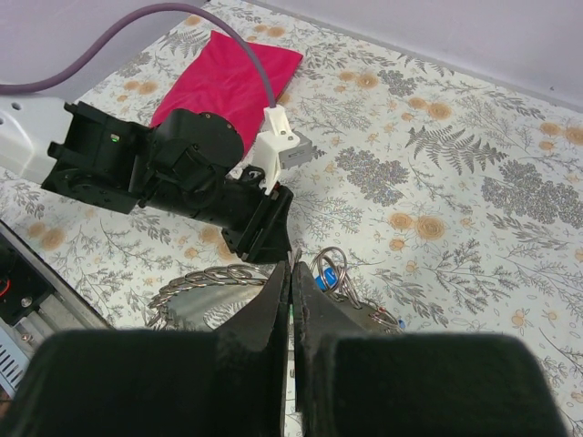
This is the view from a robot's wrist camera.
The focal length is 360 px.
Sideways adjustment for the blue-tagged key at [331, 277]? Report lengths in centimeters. Right: 4.8 cm.
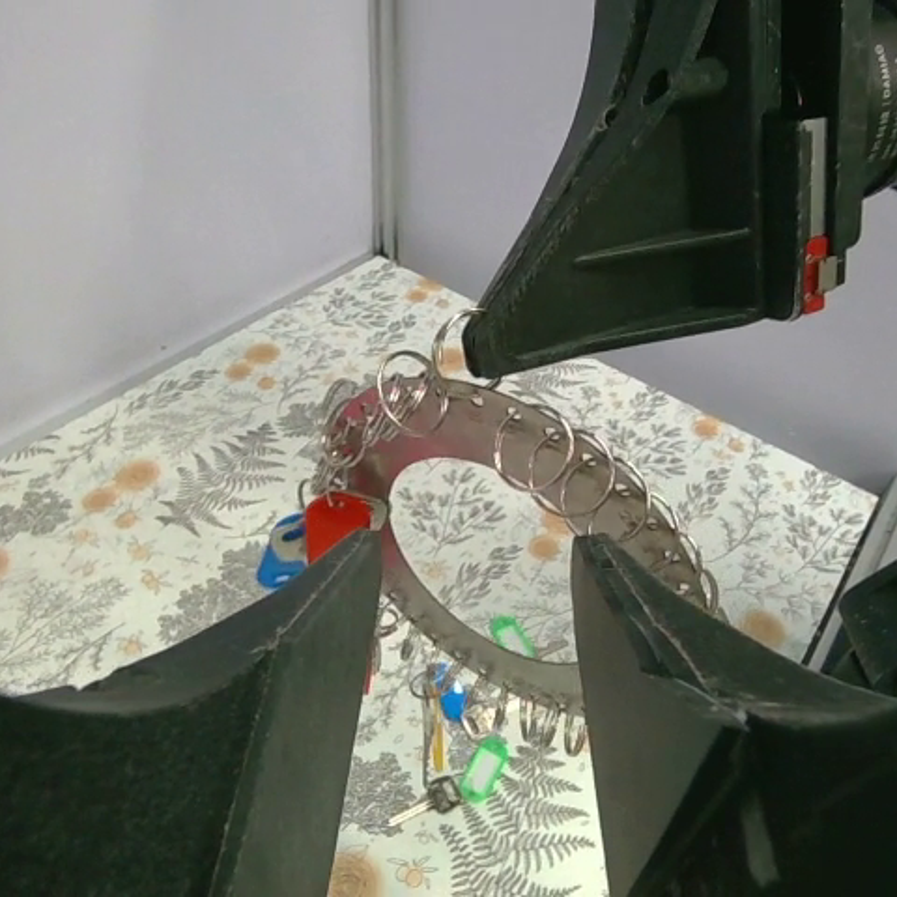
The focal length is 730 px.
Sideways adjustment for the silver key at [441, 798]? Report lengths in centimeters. Left: 3.0 cm.
